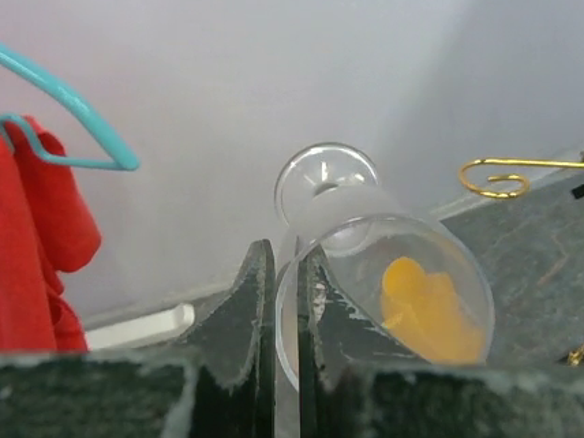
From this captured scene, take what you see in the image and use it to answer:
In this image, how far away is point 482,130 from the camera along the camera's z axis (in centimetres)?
76.4

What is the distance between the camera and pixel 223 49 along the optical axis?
0.543m

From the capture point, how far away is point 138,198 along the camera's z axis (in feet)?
1.987

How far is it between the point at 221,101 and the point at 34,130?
0.960 feet

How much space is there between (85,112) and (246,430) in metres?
0.248

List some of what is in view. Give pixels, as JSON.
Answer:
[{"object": "glass", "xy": [389, 274]}]

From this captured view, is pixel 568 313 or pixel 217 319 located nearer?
pixel 217 319

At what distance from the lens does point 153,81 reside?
1.760 ft

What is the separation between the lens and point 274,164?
649 millimetres

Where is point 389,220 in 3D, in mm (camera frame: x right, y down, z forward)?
(26, 0, 140)

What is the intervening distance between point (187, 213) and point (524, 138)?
1.747 ft

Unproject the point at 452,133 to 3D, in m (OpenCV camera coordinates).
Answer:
(0.225, -0.121, 0.740)

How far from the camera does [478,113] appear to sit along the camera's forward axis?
741 millimetres

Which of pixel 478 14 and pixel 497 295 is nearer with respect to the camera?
pixel 478 14

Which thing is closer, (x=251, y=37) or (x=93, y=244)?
(x=93, y=244)

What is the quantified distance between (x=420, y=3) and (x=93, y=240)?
1.479ft

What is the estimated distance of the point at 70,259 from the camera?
370 mm

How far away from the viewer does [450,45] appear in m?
0.653
